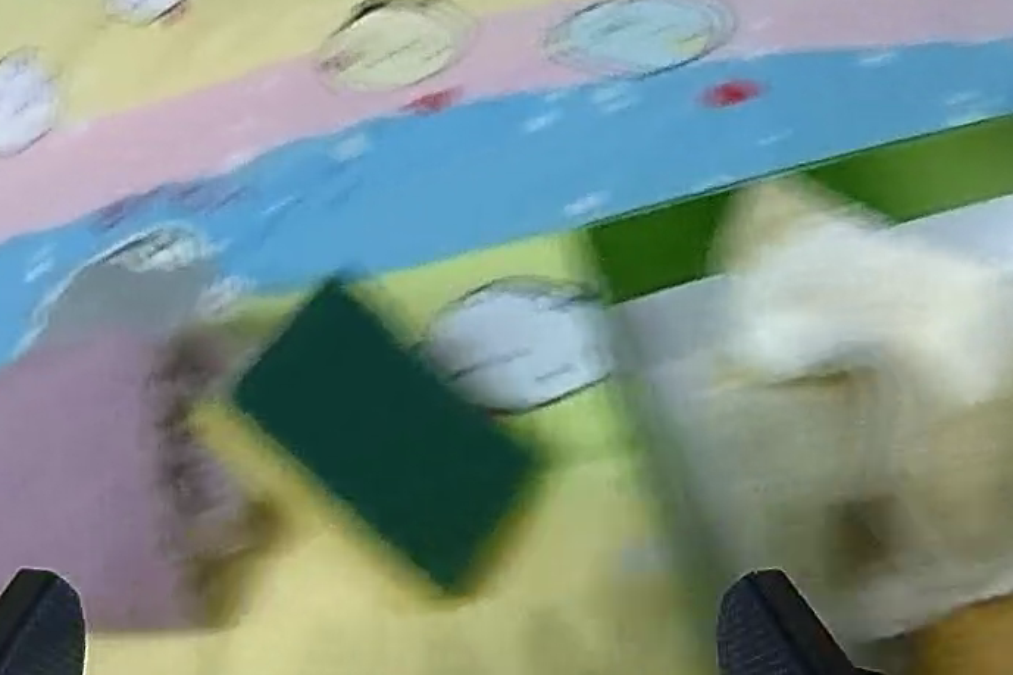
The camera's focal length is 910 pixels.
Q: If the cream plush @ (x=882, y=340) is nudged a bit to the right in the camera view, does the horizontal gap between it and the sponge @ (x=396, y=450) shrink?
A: No
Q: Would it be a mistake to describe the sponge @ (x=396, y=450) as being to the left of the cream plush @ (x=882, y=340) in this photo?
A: No
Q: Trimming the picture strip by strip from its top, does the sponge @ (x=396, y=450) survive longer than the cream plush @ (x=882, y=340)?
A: Yes
